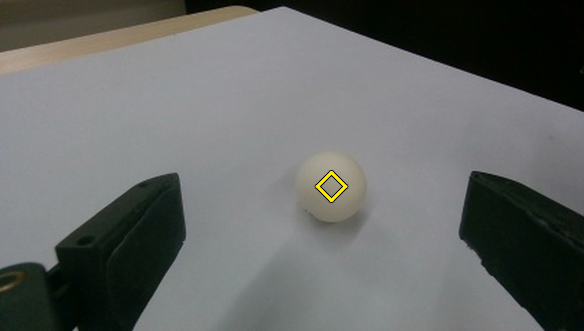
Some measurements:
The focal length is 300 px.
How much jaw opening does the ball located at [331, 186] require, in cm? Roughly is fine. 4 centimetres
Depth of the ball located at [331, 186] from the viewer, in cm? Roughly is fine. 15 centimetres
